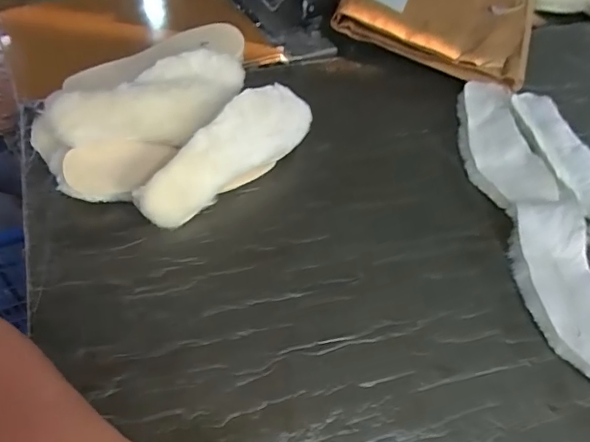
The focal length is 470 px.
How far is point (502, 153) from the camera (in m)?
0.61
